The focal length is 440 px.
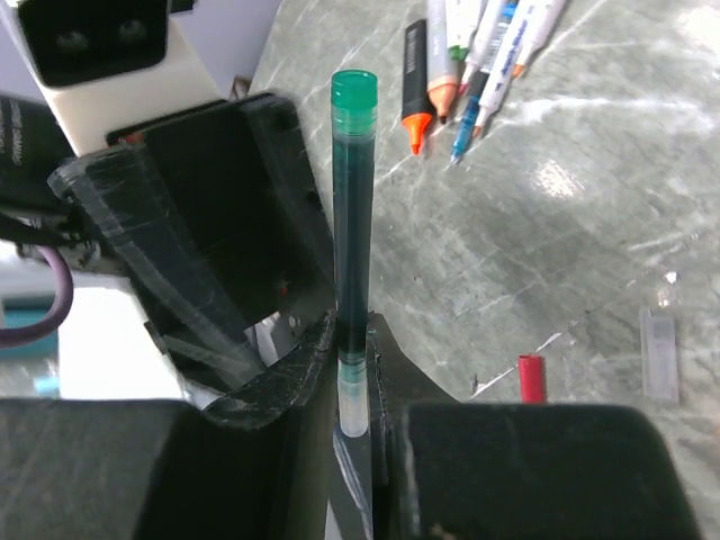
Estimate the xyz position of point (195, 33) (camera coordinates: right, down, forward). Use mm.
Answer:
(-218, -296, 553)

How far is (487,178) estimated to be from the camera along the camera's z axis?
0.294 m

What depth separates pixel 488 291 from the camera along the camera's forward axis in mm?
293

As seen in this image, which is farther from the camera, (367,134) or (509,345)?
(509,345)

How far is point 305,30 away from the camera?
48.7cm

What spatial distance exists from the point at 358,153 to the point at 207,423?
69mm

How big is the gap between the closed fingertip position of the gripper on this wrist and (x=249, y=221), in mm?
70

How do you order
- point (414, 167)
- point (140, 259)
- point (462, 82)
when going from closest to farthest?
1. point (140, 259)
2. point (462, 82)
3. point (414, 167)

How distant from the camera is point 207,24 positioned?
549 millimetres

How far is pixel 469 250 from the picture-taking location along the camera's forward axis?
0.306 m

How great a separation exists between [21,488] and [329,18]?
49.7cm

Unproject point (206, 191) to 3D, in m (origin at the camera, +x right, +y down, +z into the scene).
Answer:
(-0.063, -0.029, 0.171)

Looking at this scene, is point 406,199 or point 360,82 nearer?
point 360,82

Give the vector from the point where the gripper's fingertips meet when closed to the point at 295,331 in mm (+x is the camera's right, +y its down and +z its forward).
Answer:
(-75, 52, 338)

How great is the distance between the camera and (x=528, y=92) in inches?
10.60

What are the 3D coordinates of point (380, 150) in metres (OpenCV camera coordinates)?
(0.011, -0.102, 0.383)

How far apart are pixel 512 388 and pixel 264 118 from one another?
8.56 inches

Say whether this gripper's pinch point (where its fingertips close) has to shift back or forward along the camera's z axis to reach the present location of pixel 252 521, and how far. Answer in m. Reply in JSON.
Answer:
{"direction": "back", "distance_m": 0.097}

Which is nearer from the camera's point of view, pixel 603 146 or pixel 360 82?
pixel 360 82

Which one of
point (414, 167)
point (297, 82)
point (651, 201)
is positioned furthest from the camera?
point (297, 82)

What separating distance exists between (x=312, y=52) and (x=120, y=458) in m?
0.510

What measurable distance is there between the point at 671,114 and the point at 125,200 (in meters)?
0.239

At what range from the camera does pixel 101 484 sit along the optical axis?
30mm

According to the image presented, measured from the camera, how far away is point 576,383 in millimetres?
246

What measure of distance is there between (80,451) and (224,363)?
152 millimetres

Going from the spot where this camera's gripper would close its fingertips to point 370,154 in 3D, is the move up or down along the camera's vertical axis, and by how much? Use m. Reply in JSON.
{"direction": "up", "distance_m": 0.043}

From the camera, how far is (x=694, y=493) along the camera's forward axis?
0.202m
